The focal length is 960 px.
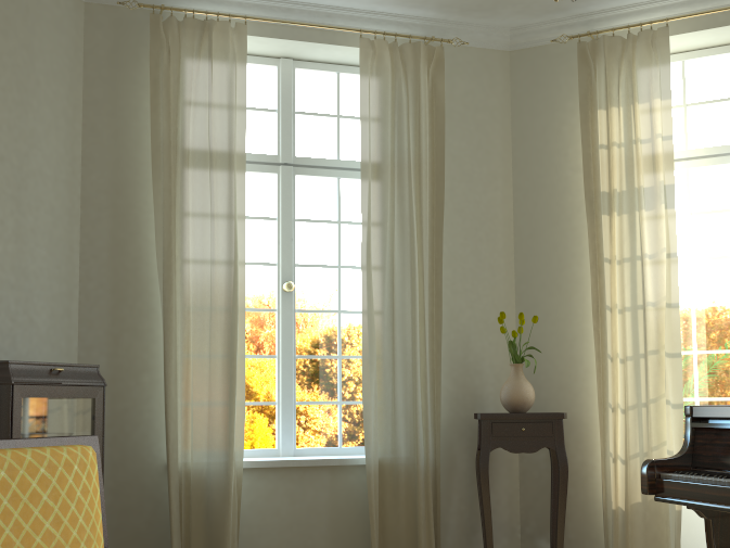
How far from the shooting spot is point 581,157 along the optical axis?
6095mm

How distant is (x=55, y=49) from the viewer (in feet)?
17.7

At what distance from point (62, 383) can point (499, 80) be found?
3457 millimetres

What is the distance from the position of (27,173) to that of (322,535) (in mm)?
2620

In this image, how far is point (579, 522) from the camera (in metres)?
5.82

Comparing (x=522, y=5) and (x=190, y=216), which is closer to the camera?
(x=190, y=216)

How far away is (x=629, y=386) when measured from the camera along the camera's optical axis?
560 centimetres

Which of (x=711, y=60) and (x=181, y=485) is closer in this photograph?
(x=181, y=485)

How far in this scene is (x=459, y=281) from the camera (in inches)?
240

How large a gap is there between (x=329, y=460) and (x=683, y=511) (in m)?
2.21

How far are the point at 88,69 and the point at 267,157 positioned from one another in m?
1.19

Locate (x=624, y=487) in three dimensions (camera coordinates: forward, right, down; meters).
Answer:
(5.50, 1.50, 1.24)

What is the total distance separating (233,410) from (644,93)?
10.0 ft

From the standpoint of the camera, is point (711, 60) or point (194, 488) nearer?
point (194, 488)

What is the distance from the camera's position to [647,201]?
5.69 metres

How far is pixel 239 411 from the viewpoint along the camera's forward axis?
5.39m

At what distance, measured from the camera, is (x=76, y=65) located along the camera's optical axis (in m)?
5.51

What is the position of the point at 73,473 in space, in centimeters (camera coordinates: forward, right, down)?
(267, -81, 56)

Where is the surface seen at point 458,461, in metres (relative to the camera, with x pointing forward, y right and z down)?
(5.92, 0.58, 1.17)

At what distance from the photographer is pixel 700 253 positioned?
5996 mm

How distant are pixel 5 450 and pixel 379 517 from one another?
345 centimetres
